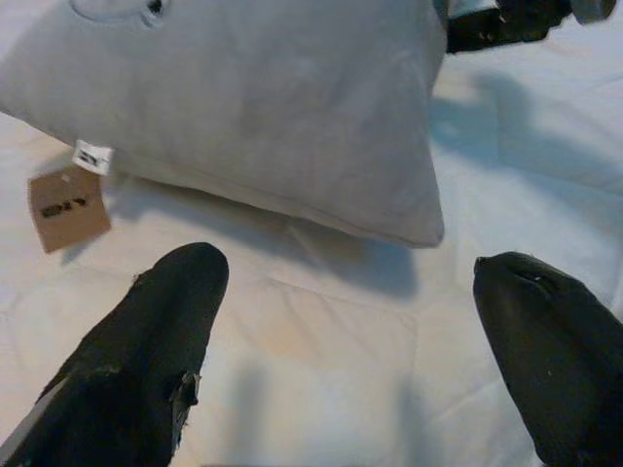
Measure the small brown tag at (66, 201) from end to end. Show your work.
Real size ≈ 4.3 cm
Edge pixels: (57, 171), (80, 242)
Size in pixels = √((80 - 57)² + (242 - 171)²) = 75 px
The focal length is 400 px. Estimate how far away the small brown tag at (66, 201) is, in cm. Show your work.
Depth = focal length · real size / size in pixels = 400 · 4.3 / 75 = 22.9 cm
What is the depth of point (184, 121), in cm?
17.8
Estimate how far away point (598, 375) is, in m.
0.061
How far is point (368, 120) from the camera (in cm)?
16.7
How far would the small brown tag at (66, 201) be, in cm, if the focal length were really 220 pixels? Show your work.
Depth = focal length · real size / size in pixels = 220 · 4.3 / 75 = 12.6 cm
